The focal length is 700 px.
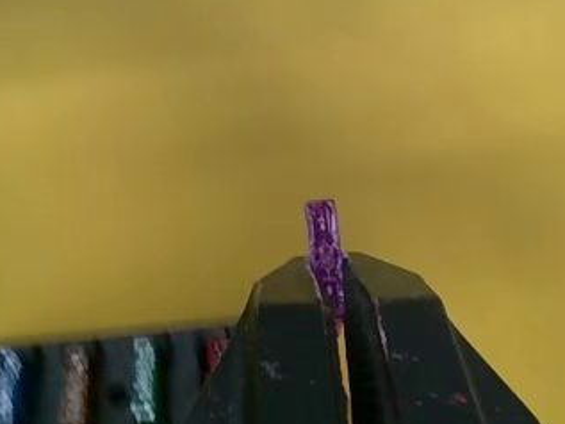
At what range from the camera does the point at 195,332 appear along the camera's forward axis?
0.559ft

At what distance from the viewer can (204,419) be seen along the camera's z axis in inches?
2.57

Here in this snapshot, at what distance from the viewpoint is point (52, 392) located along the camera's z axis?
0.535 ft

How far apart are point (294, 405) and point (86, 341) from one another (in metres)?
0.119

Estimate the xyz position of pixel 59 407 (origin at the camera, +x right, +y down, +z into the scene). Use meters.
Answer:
(-0.052, 0.045, 0.161)

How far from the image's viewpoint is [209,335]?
0.563ft

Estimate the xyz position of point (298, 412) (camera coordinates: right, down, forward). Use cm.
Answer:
(0.1, 1.8, 6.3)

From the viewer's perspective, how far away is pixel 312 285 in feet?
0.273

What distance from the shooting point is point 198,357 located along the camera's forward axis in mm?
166

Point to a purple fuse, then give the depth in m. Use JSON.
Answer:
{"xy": [321, 239], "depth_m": 0.100}

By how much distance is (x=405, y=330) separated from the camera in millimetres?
72

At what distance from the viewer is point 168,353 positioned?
0.546ft
